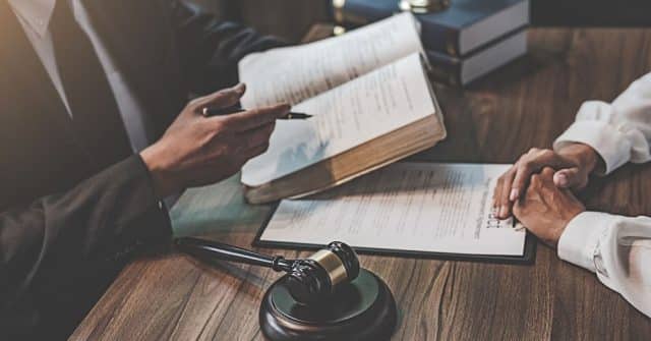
Q: Give me the range from the camera to the open book at (343, 109).
A. 3.3 m
B. 1.6 m
A: B. 1.6 m
Q: How far back from the lens is the white shirt cuff at (597, 135)?
A. 1.5 m
B. 0.7 m
C. 0.4 m
D. 3.2 m
A: A. 1.5 m
Q: Measured from the camera, is the clipboard farther than point (609, 43)?
A. Yes
B. No
A: B. No
